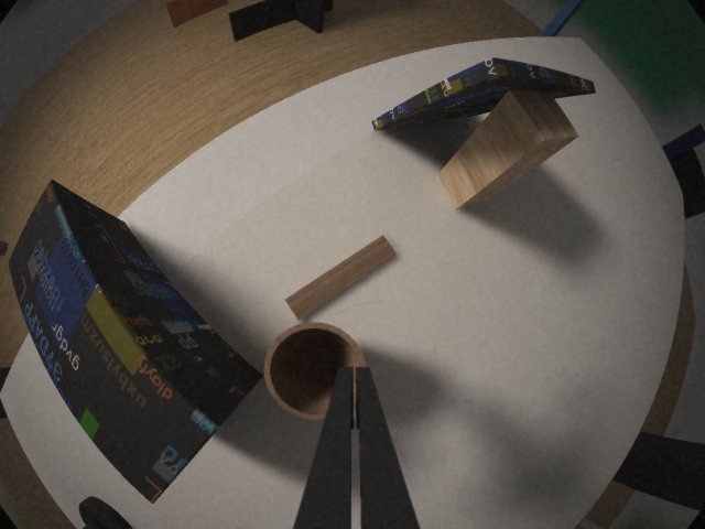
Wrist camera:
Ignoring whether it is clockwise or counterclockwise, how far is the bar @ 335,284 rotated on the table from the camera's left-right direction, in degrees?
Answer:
35
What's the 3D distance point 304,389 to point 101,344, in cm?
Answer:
11.8
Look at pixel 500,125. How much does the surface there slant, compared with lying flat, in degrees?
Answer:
90
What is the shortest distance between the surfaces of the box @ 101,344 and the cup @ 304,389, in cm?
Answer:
1.7
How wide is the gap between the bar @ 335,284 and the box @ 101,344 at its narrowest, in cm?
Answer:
5.0
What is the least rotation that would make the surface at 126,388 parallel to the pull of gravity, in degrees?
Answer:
90
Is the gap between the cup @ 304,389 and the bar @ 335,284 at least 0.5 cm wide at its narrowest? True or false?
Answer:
True.
